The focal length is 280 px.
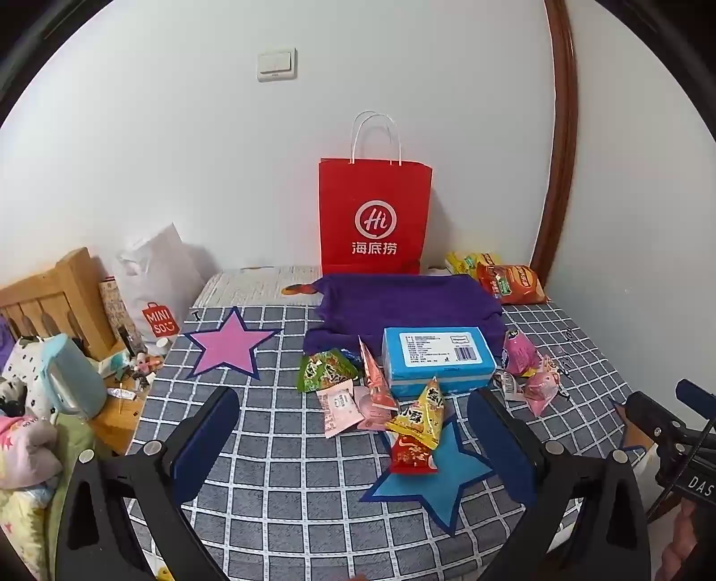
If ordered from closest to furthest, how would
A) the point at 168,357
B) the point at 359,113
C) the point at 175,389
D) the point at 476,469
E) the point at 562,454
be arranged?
the point at 562,454 → the point at 476,469 → the point at 175,389 → the point at 168,357 → the point at 359,113

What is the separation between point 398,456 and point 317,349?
210 millimetres

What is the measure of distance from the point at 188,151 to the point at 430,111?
1.909 ft

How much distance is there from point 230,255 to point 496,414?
2.306 ft

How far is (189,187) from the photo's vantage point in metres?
0.537

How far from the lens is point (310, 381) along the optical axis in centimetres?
37.0

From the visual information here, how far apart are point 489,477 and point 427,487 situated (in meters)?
0.082

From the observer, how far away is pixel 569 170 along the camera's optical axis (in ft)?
1.793

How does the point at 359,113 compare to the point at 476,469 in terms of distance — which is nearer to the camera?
the point at 476,469

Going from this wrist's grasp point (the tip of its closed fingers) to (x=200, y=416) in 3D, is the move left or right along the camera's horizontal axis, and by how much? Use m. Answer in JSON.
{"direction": "left", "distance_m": 0.053}

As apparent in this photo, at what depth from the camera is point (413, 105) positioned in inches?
19.46

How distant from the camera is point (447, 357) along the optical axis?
0.356 meters

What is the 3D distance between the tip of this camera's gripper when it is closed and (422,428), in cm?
20.4

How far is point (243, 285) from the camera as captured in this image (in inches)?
23.81

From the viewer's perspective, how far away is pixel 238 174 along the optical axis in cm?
54.4

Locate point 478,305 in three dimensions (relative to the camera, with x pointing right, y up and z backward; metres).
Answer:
(0.259, 0.011, -0.530)

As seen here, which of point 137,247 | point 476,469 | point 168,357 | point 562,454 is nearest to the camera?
point 562,454

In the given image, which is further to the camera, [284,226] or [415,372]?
[284,226]

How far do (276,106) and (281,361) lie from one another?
0.535m

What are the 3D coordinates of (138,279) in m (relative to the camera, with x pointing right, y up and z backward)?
(-0.487, 0.068, -0.481)

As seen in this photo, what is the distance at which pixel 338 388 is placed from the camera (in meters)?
0.364

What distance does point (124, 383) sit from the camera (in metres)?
0.519

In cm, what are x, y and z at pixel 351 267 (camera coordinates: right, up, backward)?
(-0.3, 9.3, -59.7)

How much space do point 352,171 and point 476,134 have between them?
369 mm

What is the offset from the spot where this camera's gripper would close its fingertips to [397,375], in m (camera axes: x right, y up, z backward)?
(0.057, -0.048, -0.211)

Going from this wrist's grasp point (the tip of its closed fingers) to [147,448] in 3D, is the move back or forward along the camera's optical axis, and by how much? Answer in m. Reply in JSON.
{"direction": "back", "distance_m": 0.071}
